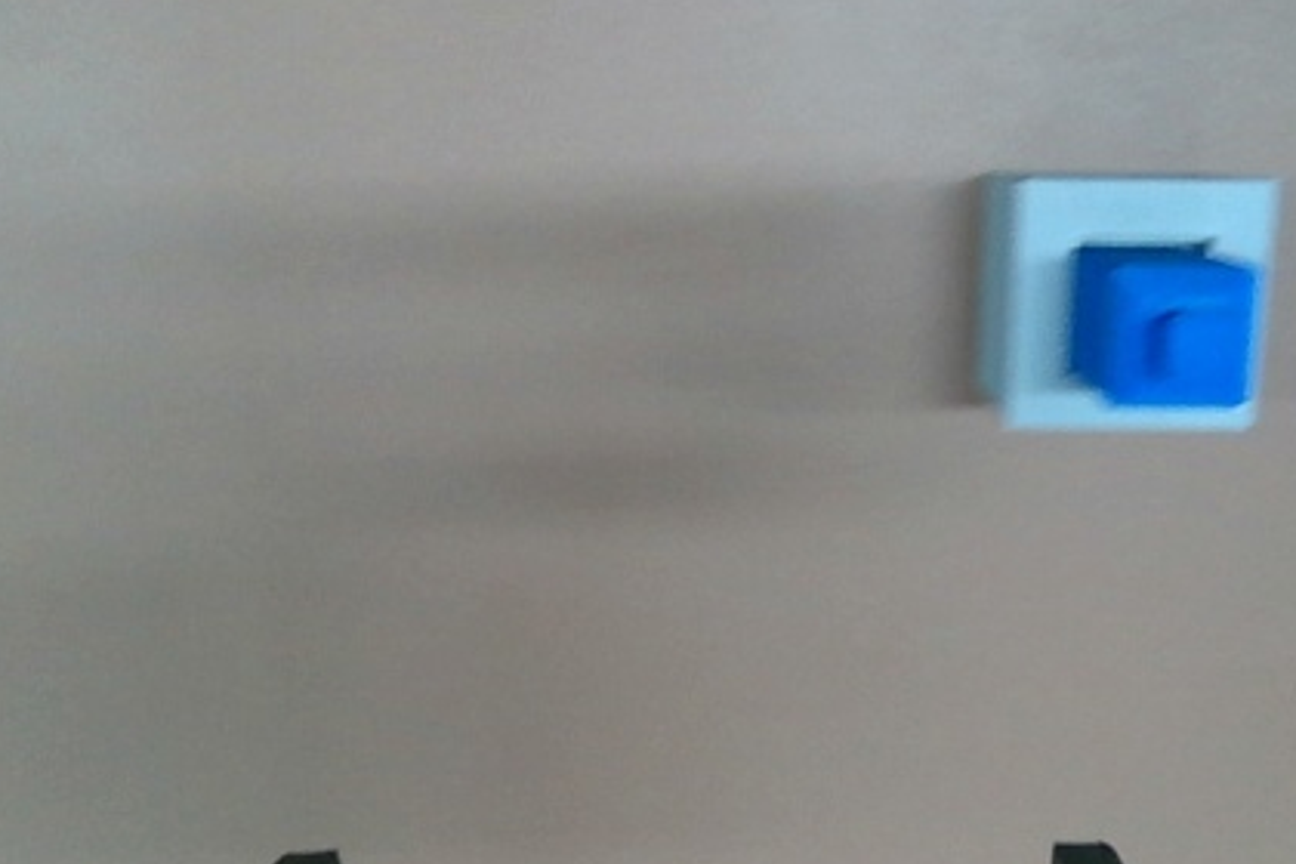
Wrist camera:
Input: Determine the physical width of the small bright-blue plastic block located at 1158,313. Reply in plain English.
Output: The small bright-blue plastic block located at 1158,313 has a width of 6.2cm.
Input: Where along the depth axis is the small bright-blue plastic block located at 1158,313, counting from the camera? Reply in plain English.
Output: The estimated depth of the small bright-blue plastic block located at 1158,313 from the camera is 38.3cm.
